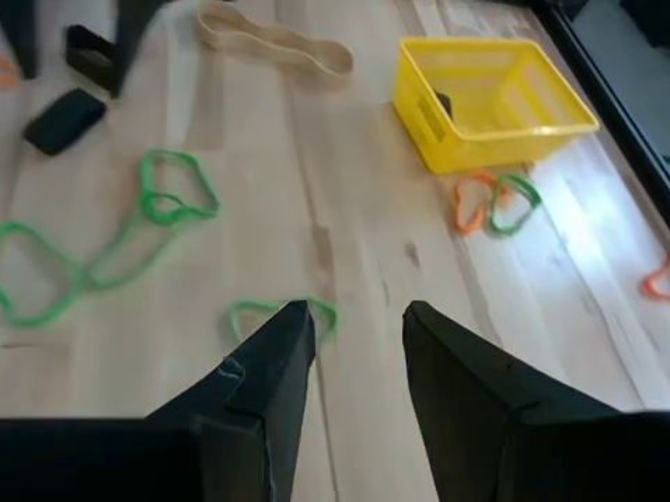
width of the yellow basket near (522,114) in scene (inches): 6.5
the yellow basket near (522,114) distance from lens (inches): 17.2
